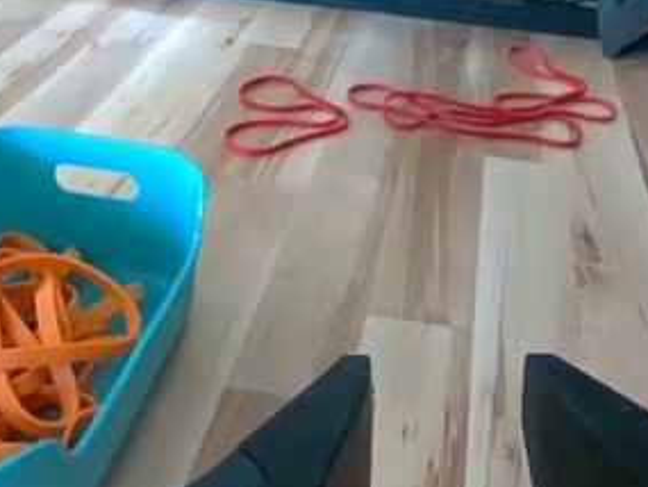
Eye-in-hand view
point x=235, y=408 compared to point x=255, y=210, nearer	point x=235, y=408
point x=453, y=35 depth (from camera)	546 millimeters
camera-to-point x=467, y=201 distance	368 millimeters
